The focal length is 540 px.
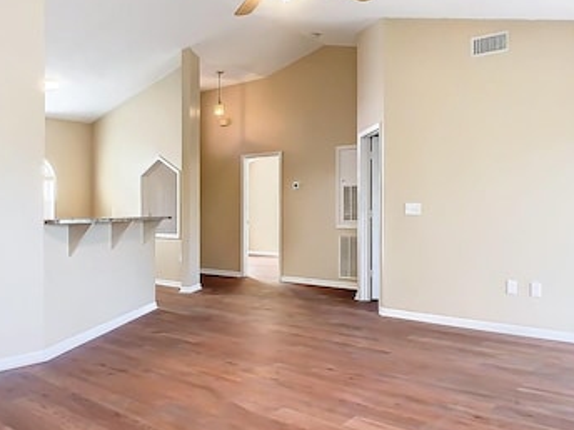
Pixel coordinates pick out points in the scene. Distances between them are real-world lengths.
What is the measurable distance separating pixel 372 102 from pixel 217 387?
12.6 ft

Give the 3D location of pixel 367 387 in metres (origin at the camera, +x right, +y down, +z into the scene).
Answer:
(0.50, 1.09, 3.44)

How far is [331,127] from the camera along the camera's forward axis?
775cm

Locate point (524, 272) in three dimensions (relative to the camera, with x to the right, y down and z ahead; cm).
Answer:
(211, 52, 499)

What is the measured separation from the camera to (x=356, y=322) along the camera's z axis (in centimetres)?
543

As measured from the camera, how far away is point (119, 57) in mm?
6795

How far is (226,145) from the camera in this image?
354 inches

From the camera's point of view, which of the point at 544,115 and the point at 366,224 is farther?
the point at 366,224

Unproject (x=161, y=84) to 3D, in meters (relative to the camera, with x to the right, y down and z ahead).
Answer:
(-1.88, -1.93, 7.81)

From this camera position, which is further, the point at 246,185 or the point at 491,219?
the point at 246,185

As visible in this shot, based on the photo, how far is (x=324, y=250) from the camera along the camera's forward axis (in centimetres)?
788

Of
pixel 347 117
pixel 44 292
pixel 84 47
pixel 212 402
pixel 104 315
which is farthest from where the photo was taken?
pixel 347 117

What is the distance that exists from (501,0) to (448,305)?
278 centimetres

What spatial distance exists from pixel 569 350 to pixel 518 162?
1.65 m

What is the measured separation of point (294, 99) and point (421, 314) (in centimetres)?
399

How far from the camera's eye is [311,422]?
2837 mm

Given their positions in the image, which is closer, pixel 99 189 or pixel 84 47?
pixel 84 47

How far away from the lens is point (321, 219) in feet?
25.8

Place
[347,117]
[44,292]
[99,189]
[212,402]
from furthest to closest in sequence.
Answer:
[99,189], [347,117], [44,292], [212,402]

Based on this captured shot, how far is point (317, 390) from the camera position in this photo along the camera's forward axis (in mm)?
3352

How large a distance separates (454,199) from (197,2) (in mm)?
3283

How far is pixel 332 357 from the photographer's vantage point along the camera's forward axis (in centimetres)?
414

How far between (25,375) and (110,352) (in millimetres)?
750
